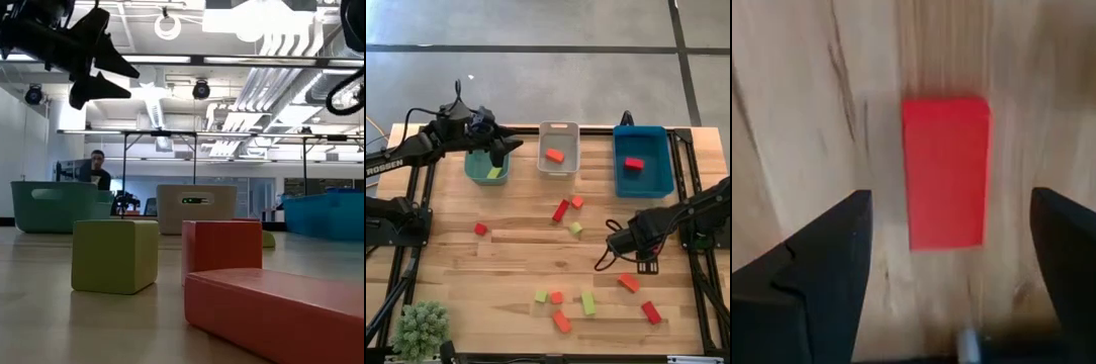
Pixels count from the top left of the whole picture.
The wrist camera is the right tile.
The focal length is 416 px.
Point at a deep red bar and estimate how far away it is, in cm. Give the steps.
Location: (946, 172)
Endpoints: (906, 175), (989, 172)
Span in pixels = √((989 − 906)² + (175 − 172)²) = 83 px
Actual span ≈ 3.1 cm
Depth = focal length × actual span / span in pixels = 416 × 3.1 / 83 = 15.5 cm
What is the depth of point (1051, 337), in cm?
22.8
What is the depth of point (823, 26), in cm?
13.8
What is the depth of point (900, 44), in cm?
14.3
